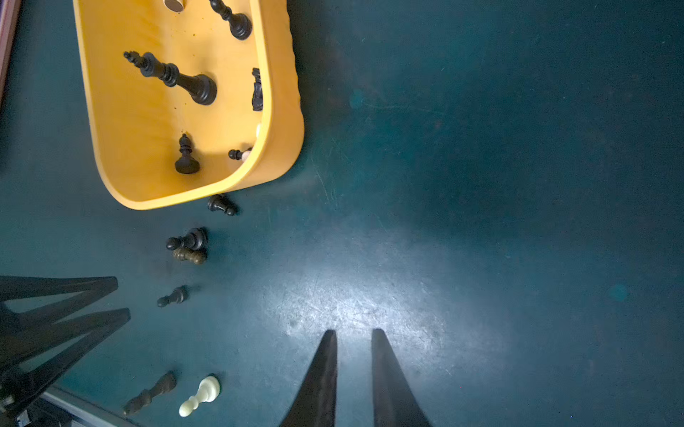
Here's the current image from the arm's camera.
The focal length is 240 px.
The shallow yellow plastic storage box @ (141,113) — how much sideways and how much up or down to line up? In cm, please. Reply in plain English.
You'd go 18.8 cm left and 6.4 cm up.
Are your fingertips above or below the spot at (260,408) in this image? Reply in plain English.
The fingertips appear above the spot at (260,408) in the image.
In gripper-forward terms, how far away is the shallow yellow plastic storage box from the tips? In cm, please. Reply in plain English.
Approx. 16.8 cm.
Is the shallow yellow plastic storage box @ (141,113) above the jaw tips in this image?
Yes.
